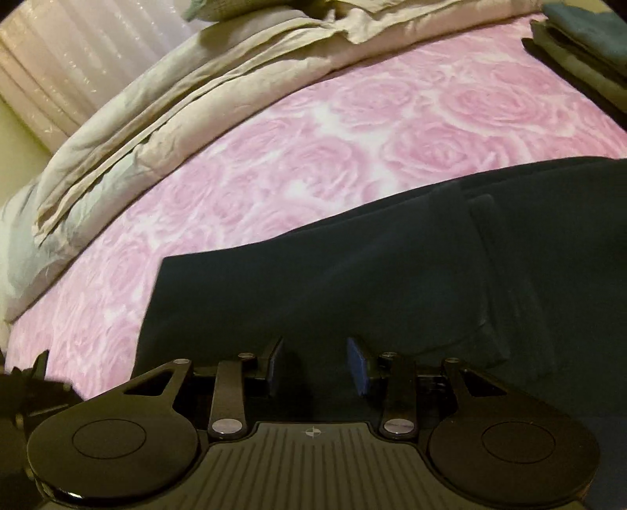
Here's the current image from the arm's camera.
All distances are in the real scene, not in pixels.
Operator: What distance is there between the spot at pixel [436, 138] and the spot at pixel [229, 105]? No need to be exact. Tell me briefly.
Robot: Straight line: 0.34 m.
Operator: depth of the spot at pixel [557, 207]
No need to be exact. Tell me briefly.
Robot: 0.12 m, roughly.
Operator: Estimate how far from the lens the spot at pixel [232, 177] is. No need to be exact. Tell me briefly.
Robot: 0.30 m from the camera.
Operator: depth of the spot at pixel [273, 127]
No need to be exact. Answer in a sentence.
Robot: The depth is 0.33 m.
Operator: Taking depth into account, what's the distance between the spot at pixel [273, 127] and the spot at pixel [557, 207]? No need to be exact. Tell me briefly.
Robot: Somewhere around 0.31 m.
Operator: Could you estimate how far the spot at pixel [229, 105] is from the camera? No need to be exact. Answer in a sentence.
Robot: It's roughly 0.40 m from the lens.
